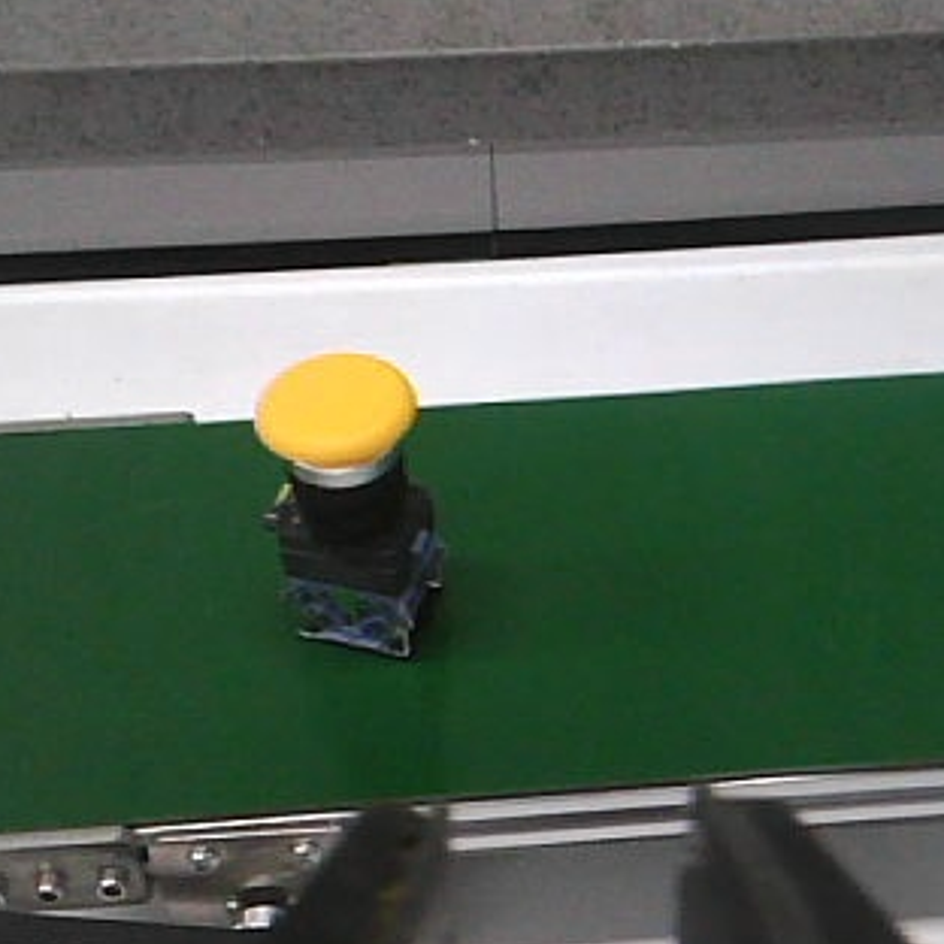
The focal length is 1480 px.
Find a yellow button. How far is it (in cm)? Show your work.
Position in the image: (334, 409)
Endpoints: (258, 411), (416, 411)
Size in the image = 416 - 258 = 158 px
Physical size: about 3.7 cm
Distance = focal length * physical size / size in the image = 1480 * 3.7 / 158 = 34.7 cm
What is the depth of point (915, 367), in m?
0.59
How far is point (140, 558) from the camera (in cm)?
42.1
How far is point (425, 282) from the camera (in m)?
0.63
